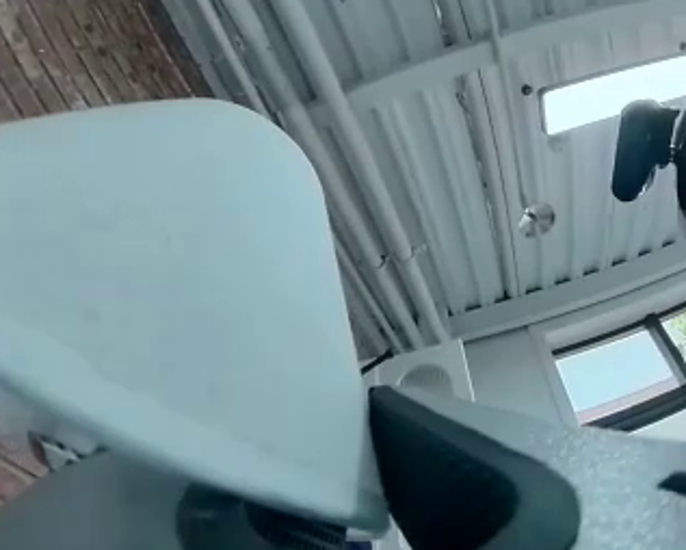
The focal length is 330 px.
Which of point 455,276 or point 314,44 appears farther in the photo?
point 455,276

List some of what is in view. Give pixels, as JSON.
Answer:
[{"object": "shade", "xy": [98, 276]}]

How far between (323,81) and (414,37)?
575mm

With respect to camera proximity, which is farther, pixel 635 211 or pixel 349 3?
pixel 635 211

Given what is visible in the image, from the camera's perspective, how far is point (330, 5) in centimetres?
114.6

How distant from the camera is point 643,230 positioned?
1.821 metres

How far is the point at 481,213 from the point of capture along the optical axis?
185.2 centimetres

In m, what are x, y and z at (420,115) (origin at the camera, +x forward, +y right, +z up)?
(1.480, 0.389, 0.792)

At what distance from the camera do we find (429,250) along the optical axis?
2.067 metres

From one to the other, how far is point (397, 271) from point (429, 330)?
0.571m

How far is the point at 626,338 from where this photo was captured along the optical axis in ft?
6.776

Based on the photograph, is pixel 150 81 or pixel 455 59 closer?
pixel 150 81

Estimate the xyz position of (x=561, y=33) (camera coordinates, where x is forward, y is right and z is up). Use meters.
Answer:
(0.992, 0.936, 1.008)

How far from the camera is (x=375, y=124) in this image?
1.526 m

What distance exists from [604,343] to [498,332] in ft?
2.876

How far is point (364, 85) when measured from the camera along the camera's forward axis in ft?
4.095

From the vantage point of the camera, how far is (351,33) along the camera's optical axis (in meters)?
1.229

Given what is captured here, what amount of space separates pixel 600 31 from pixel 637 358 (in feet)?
7.464
